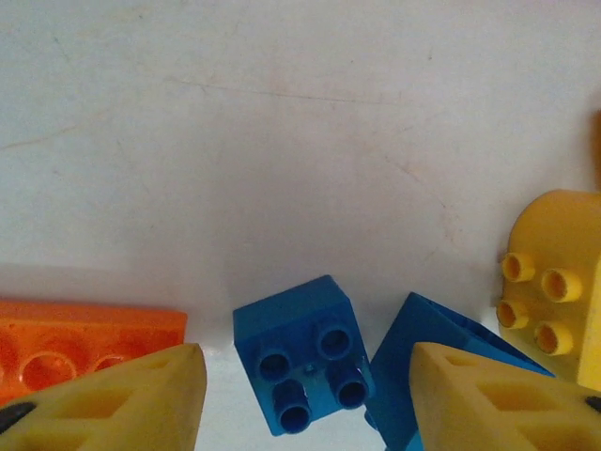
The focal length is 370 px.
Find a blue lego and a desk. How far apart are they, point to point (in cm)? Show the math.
Blue lego: at (291, 339), depth ≈ 9.7 cm
Desk: at (282, 141), depth ≈ 10.3 cm
Offset across the image ≈ 5.3 cm
Depth offset = 10.3 - 9.7 = 0.6 cm
Total distance = √(offset across the image² + depth offset²) = √(5.3² + 0.6²) = 5.3 cm
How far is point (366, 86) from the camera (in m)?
0.105
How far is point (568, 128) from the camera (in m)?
0.120
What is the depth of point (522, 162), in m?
0.119
